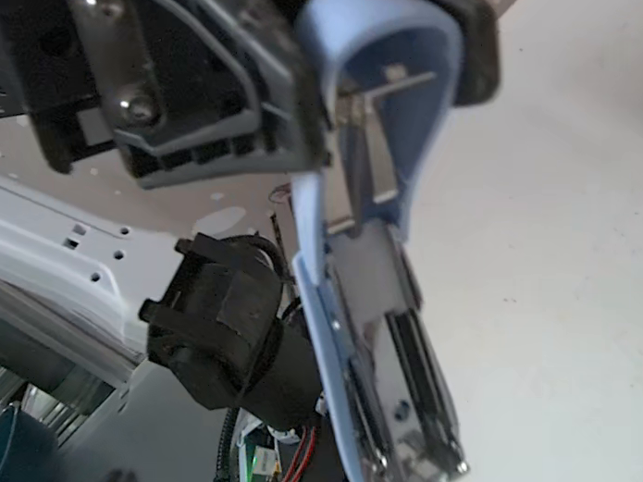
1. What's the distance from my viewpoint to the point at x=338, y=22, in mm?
86 mm
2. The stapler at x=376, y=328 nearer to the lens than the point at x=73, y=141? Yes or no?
yes
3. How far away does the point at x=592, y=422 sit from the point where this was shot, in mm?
326 mm
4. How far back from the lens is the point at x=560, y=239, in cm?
40.9 cm
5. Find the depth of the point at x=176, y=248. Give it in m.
0.430 m
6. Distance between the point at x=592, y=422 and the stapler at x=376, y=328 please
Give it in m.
0.243 m
